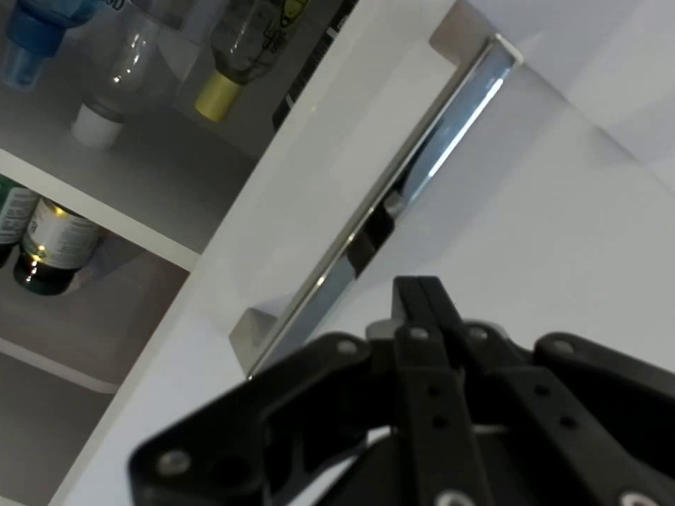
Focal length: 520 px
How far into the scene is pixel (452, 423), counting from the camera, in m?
0.089 metres.

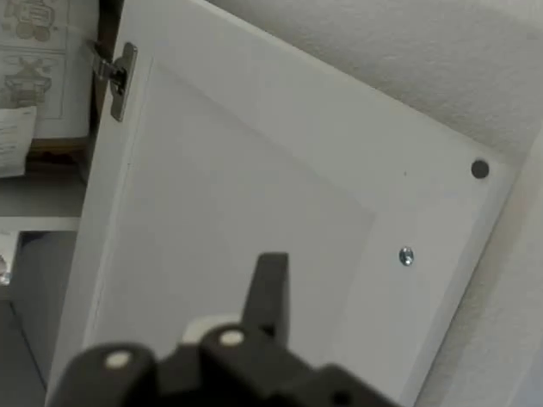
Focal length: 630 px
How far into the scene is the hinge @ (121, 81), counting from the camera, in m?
0.528 metres.

